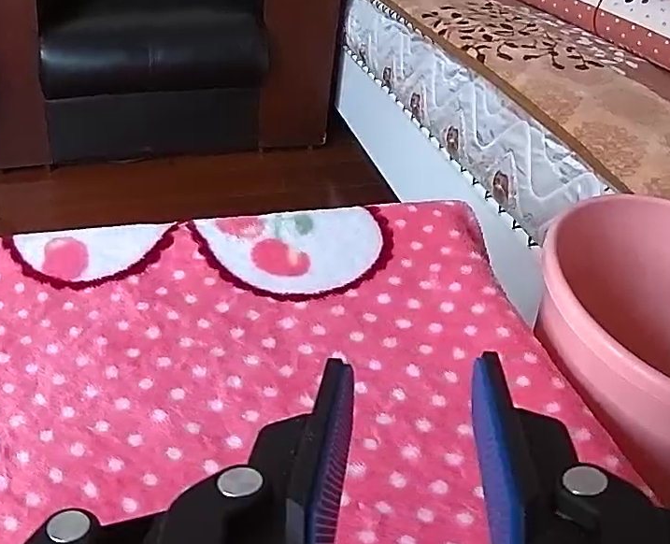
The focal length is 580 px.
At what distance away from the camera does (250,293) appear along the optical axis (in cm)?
32.4

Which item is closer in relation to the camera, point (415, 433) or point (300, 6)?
point (415, 433)

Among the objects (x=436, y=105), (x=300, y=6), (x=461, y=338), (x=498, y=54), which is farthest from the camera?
(x=300, y=6)

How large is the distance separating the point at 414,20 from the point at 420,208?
2.321ft

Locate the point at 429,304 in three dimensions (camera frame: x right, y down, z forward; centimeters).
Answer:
(5.4, 1.9, 32.6)

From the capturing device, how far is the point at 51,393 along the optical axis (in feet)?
0.83

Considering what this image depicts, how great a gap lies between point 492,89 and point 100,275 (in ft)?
2.08

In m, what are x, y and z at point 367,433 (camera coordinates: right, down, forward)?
(0.014, 0.074, 0.258)

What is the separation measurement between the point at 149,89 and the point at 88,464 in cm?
119.2

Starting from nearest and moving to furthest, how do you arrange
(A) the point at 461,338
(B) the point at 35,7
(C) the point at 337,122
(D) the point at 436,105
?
1. (A) the point at 461,338
2. (D) the point at 436,105
3. (B) the point at 35,7
4. (C) the point at 337,122

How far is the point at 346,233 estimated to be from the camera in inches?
14.30

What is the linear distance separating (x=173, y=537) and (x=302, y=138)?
1449mm

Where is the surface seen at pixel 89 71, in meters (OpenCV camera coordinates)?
(-0.576, -0.441, 1.179)

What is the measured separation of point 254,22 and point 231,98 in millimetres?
192

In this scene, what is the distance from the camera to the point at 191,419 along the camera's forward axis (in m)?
0.26

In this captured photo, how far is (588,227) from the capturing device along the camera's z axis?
37.3cm

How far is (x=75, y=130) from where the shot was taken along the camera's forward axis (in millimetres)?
1270

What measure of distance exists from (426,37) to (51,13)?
91.4 cm

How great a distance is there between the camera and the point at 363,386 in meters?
0.28

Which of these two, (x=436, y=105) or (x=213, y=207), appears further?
(x=213, y=207)

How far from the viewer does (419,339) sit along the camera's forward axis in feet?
1.00

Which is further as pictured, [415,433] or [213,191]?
[213,191]

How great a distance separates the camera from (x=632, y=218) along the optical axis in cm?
38.9
